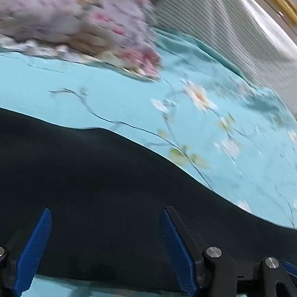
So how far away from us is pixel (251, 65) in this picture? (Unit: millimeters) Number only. 636
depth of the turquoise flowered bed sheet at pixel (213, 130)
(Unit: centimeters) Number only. 44.2
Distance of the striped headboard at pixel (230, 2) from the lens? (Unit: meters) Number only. 0.469
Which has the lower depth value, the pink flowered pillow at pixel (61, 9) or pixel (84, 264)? pixel (84, 264)
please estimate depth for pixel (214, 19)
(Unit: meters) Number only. 0.493
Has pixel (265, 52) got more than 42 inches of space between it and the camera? No.
